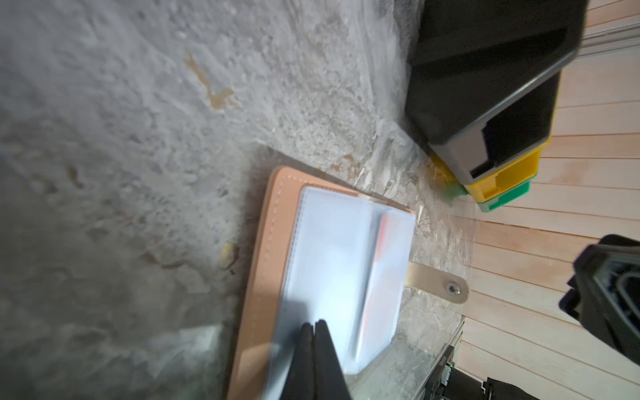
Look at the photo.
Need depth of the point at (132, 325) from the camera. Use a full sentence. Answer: Seen from the camera, the point at (132, 325) lies at a depth of 2.3 inches.
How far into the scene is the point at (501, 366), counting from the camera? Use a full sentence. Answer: The point at (501, 366) appears at a camera distance of 24.8 inches.
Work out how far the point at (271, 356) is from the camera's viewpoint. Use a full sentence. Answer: The z-distance from the camera to the point at (271, 356) is 3.4 inches.
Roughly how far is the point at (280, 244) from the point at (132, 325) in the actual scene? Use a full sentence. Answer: The point at (280, 244) and the point at (132, 325) sit about 1.8 inches from each other.
